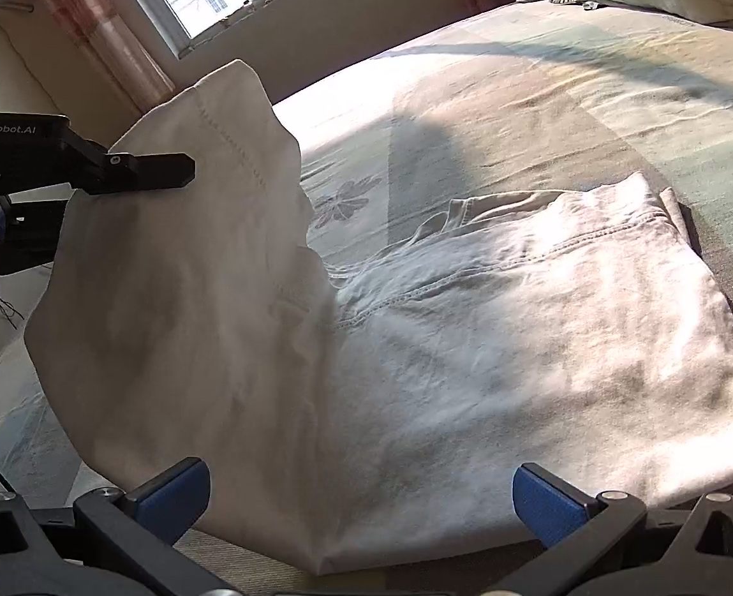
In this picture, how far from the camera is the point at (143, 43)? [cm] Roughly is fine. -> 230
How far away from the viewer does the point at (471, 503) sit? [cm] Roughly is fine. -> 20
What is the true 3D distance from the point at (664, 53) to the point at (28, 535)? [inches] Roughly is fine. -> 30
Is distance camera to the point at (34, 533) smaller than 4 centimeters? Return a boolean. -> False
